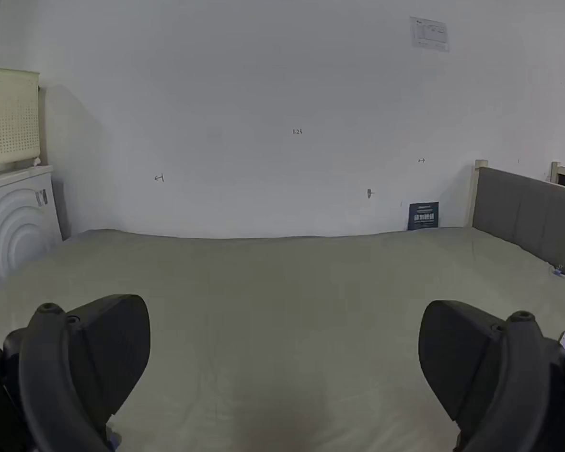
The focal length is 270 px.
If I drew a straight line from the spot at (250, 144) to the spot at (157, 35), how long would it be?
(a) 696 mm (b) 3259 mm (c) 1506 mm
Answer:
a
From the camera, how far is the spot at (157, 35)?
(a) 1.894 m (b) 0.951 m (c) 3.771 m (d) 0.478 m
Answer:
b
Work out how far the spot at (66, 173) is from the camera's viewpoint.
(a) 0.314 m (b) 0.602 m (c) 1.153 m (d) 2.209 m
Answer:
c
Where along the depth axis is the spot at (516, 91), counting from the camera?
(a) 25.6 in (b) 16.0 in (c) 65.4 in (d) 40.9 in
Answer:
d
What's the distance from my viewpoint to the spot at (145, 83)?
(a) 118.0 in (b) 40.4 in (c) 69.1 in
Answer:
b
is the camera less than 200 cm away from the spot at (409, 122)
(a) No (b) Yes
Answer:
b
